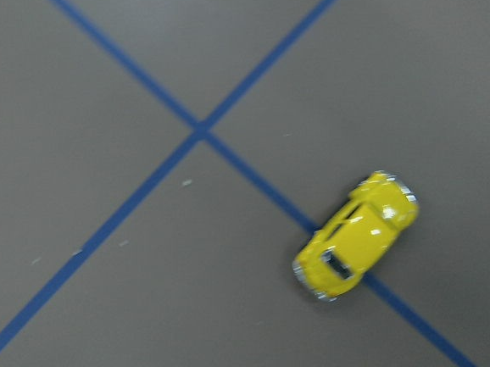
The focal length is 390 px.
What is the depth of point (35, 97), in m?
0.337
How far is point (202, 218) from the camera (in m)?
0.325
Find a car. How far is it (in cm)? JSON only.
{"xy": [331, 265], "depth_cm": 29.3}
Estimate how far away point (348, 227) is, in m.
0.298
